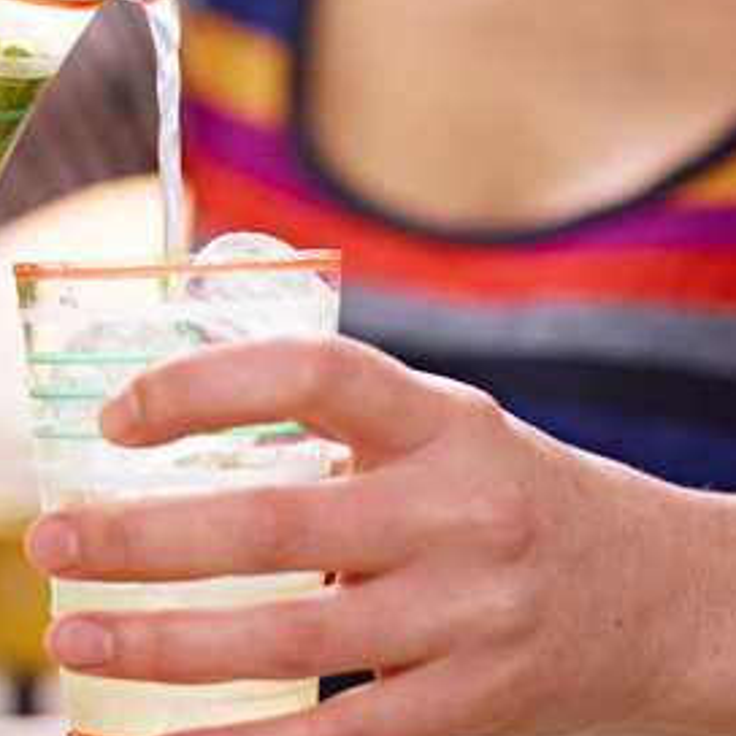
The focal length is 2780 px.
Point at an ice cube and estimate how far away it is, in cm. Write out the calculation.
Location: (253, 293)
Endpoints: (177, 280), (336, 307)
Size in pixels = √((336 − 177)² + (307 − 280)²) = 161 px
True size ≈ 3.8 cm
Depth = focal length × true size ÷ size in pixels = 2780 × 3.8 ÷ 161 = 65.6 cm
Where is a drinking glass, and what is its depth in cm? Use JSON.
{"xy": [90, 466], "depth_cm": 65.2}
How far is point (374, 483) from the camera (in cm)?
61.5
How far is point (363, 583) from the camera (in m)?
0.62
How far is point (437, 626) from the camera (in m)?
0.62
